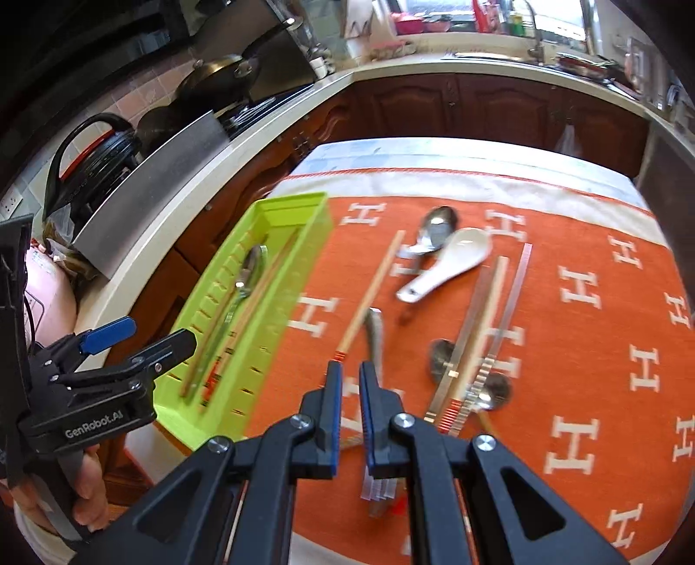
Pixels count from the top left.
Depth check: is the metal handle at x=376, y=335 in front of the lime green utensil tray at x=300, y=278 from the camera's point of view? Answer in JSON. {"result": true}
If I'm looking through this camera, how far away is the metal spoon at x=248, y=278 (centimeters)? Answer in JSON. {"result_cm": 29.2}
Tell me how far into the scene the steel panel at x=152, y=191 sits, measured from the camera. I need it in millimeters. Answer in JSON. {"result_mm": 318}
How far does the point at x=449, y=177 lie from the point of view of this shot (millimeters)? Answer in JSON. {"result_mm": 322}
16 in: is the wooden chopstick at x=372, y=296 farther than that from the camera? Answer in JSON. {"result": false}
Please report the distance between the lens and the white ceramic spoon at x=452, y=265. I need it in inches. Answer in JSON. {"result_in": 9.2}
